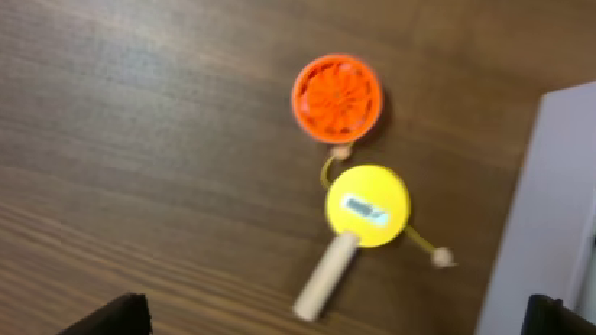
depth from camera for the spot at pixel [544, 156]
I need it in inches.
10.2 in
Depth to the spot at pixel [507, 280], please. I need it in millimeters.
267 mm
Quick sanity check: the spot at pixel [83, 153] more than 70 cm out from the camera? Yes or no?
no
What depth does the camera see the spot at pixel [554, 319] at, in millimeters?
80 mm
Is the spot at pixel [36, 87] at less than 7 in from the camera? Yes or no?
no
